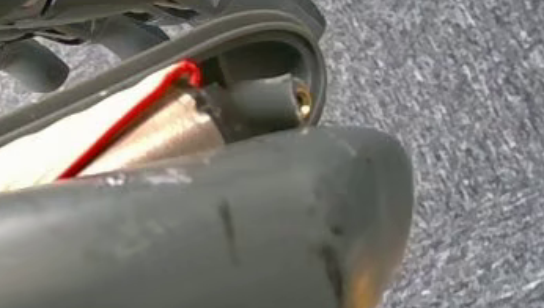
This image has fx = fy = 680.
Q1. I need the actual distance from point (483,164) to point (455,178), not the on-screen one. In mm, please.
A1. 23

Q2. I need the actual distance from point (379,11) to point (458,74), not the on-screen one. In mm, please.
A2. 101

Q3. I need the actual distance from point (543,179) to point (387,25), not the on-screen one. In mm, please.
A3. 195

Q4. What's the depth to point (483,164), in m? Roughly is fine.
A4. 0.58

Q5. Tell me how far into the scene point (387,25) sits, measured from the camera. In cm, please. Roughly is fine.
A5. 65

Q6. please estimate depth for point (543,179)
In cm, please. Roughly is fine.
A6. 55

